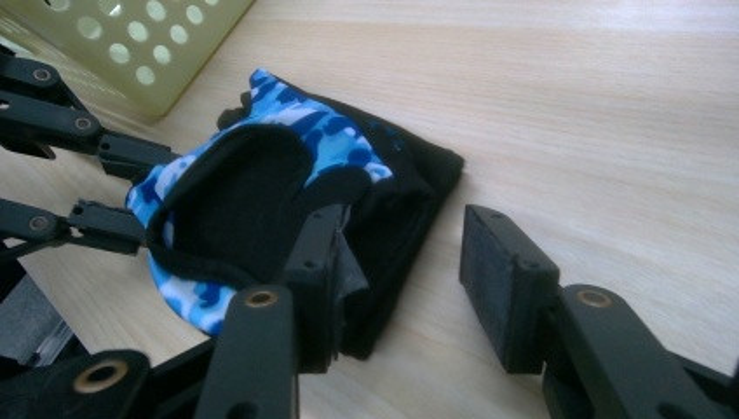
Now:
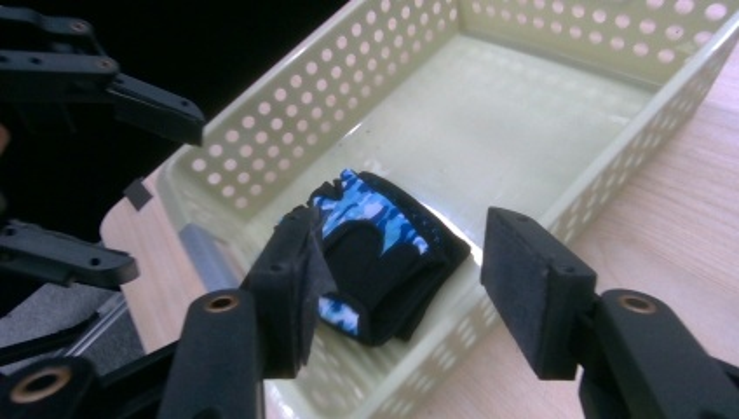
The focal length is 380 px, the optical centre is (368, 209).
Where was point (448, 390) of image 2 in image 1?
[204, 78]
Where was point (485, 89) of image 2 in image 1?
out of view
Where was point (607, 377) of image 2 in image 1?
on the gripper
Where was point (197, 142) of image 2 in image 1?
moved
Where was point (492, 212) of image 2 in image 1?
on the gripper
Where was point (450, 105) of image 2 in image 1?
out of view
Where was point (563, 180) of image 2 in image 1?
out of view
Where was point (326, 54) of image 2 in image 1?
out of view
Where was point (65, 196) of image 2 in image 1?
out of view
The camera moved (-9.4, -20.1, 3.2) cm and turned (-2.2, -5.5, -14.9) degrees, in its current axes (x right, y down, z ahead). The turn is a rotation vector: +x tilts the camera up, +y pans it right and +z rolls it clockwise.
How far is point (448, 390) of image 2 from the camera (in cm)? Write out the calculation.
Same point in image 1: (204, 78)
Lens distortion: small
With the camera's turn undone = (204, 78) rotated by (2.2, 5.5, 14.9) degrees = (283, 33)
Disparity in y = 33 - 390 = -357 px
Pixels from centre = 33 - 209 = -176 px
Depth = (focal length × move down - pixels from centre × move ahead) / disparity = (380 × (-20.1) - (-176) × 3.2) / (-357) = (-7638 - (-563.2)) / (-357) = -7074.8 / (-357) = 19.8 cm
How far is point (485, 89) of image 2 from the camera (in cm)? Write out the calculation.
Same point in image 1: out of view, so can't triangulate
Estimated depth ≈ 29.7 cm
